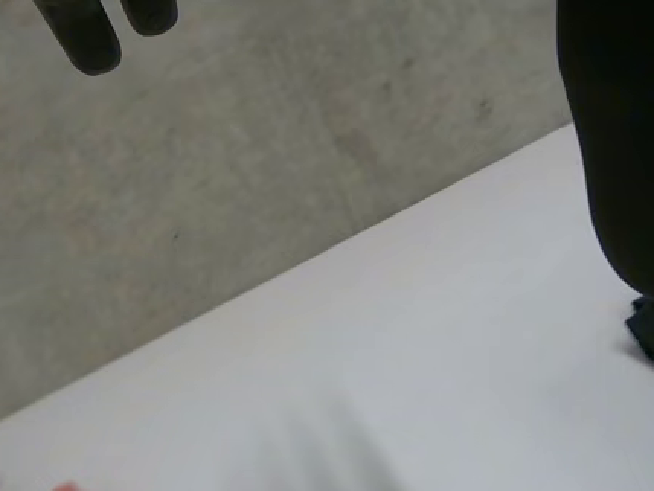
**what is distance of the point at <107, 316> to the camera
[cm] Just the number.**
70.2

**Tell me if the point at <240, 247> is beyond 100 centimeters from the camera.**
nope

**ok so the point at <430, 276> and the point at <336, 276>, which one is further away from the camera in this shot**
point at <336, 276>

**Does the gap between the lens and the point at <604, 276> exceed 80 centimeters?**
nope

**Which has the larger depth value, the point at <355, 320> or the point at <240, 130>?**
point at <240, 130>

